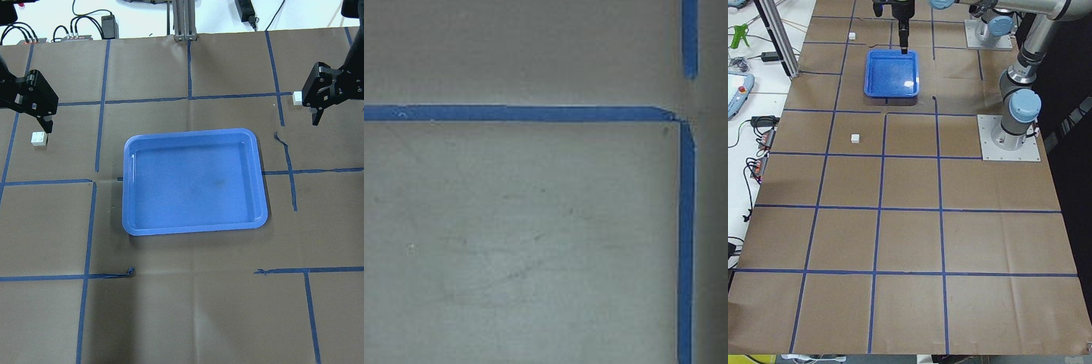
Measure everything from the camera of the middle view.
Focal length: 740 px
Q: Give the depth of point [568, 15] relative to the camera. Roughly is fine.
A: From the viewpoint of this photo, point [568, 15] is 0.49 m away.
Q: From point [391, 110], how far is point [617, 197]? Roughly is fine.
A: The real-world distance between point [391, 110] and point [617, 197] is approximately 0.16 m.
Q: How far from the camera would you say point [617, 197] is? Roughly is fine.
A: The camera depth at point [617, 197] is 0.50 m.
Q: How far from the camera would you say point [544, 108] is? Roughly is fine.
A: The camera sees point [544, 108] at a depth of 0.50 m.
Q: How far is point [689, 221] from me, looking through this camera? Roughly is fine.
A: The distance from the camera to point [689, 221] is 0.49 m.
Q: How far into the scene is point [557, 188], counting from the camera? Roughly is fine.
A: The camera depth at point [557, 188] is 0.50 m.
Q: Checking: how far is point [603, 34] from my camera right now? Roughly is fine.
A: Relative to the camera, point [603, 34] sits at a depth of 0.49 m.
Q: Work out how far point [391, 110] is from the camera's viewpoint. Roughly is fine.
A: Judging by eye, point [391, 110] is 0.52 m from the camera.
